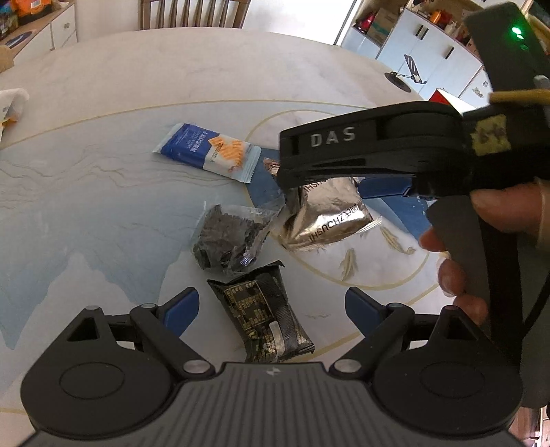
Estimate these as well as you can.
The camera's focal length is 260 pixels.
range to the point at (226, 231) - 16.9 cm
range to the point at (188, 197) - 20.4 cm
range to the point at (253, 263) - 19.1 cm
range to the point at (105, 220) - 17.3 cm
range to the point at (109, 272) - 15.6 cm
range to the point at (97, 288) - 14.8 cm
